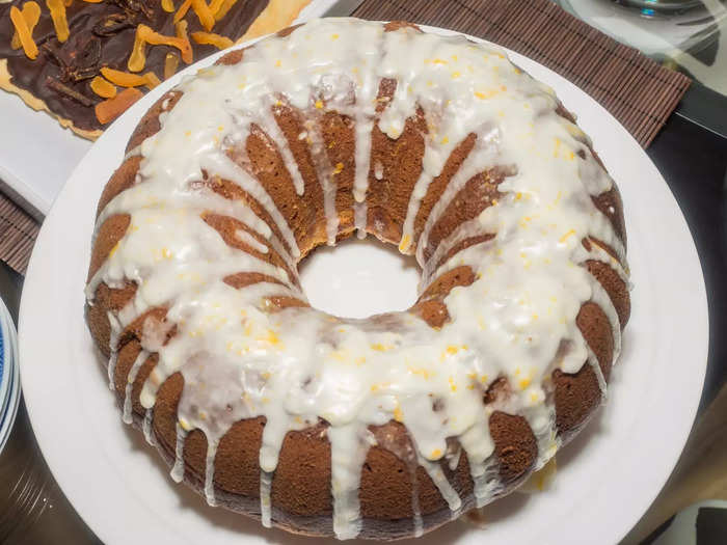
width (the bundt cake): 250 mm
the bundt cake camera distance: 561 mm
